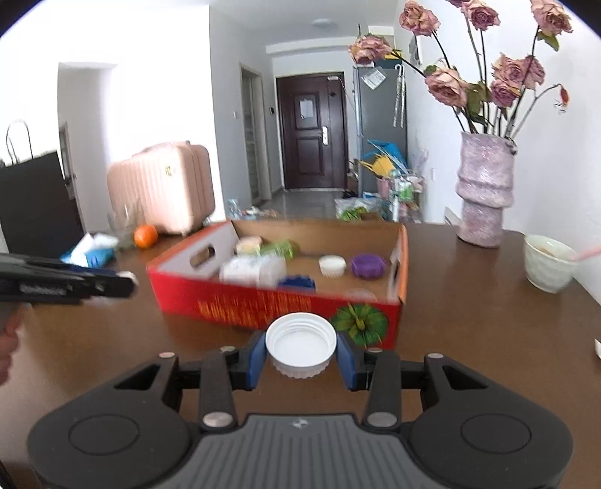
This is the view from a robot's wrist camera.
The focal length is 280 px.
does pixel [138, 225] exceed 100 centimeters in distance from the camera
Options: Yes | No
No
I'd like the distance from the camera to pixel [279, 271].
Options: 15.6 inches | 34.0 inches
15.6 inches
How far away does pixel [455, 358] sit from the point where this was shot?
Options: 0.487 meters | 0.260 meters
0.260 meters
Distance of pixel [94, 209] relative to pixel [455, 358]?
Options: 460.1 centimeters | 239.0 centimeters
460.1 centimeters
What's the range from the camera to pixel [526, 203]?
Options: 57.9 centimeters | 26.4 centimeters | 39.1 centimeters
57.9 centimeters
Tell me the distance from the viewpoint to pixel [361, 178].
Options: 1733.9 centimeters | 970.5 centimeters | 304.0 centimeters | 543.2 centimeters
304.0 centimeters
